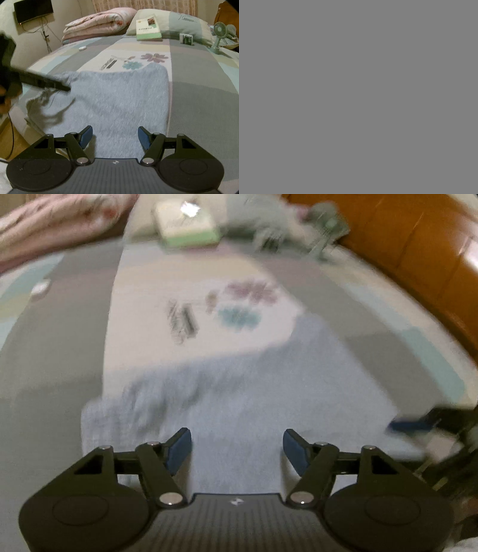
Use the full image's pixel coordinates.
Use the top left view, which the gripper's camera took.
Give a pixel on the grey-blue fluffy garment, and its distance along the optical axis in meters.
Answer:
[113,98], 0.223 meters

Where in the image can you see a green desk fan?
[218, 33]

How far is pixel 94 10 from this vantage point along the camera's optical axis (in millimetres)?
1963

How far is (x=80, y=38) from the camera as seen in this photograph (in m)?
1.075

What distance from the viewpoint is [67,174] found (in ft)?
0.144

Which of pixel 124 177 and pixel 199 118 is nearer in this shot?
pixel 124 177

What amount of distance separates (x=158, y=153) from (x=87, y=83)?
240 mm

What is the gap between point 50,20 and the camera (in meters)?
1.300

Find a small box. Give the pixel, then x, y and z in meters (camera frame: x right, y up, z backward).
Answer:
(186, 38), at (0.405, 0.368, -0.465)

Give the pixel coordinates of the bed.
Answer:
(201, 92)

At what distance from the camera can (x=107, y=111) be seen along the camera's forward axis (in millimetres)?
200

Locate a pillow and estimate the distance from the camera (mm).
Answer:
(185, 22), 495 mm

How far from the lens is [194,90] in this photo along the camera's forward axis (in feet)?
0.735

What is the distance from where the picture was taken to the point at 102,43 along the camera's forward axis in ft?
2.289

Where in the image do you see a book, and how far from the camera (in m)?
(148, 28), 0.604 m

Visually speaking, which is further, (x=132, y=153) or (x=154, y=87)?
(x=154, y=87)

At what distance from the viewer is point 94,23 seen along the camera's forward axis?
2.835ft

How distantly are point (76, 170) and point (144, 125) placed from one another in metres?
0.140

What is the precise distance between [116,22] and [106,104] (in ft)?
2.946

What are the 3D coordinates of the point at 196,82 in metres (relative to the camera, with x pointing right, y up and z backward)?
(0.221, 0.055, -0.244)

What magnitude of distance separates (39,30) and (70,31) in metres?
0.807

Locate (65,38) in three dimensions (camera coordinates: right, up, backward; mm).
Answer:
(-675, 851, -1179)

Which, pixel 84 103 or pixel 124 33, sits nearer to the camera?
pixel 84 103
